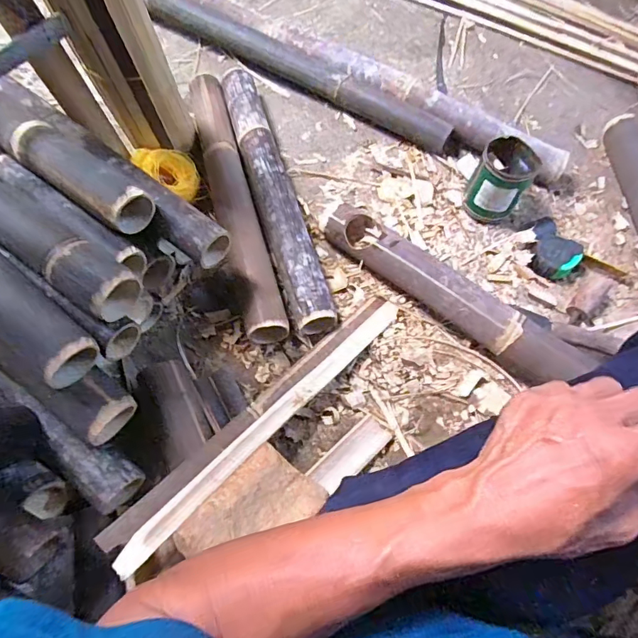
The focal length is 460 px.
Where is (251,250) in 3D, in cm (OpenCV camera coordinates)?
(-11.1, -11.2, 75.9)

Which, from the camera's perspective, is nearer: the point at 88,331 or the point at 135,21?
the point at 88,331

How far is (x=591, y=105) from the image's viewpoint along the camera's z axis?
1.000m

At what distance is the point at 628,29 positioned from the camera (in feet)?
3.554

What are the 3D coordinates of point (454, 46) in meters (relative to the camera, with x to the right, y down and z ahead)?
(0.315, -0.635, 1.074)

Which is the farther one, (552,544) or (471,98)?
(471,98)

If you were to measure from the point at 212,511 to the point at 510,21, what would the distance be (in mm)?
1251

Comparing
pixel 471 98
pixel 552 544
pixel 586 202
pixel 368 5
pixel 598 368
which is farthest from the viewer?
pixel 368 5

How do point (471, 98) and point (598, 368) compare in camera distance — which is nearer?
point (598, 368)

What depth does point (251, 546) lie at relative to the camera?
0.964ft

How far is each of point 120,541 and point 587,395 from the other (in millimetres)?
528

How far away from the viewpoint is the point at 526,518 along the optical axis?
255mm

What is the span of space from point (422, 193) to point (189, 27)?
0.632 meters

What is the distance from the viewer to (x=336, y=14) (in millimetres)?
1088

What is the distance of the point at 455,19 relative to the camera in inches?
43.06

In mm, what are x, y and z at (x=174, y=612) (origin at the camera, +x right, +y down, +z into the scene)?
(-85, 172, 270)

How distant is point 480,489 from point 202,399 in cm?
50.5

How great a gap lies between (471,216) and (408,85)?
29.9cm

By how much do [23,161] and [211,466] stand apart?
1.583ft

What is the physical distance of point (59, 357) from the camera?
503mm

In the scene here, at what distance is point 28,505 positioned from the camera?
20.65 inches

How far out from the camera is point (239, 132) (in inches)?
34.42

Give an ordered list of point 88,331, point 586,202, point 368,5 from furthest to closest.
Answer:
point 368,5 > point 586,202 > point 88,331
